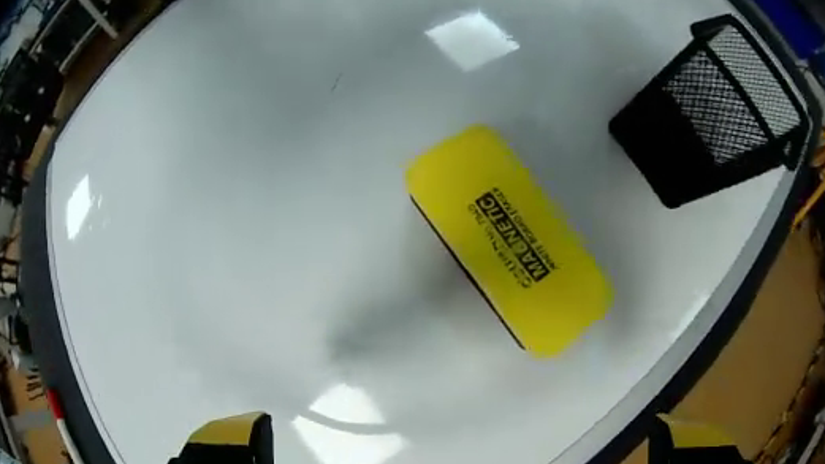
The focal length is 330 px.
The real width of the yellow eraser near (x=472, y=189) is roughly 0.052 m.
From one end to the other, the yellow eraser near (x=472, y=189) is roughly 0.108 m.
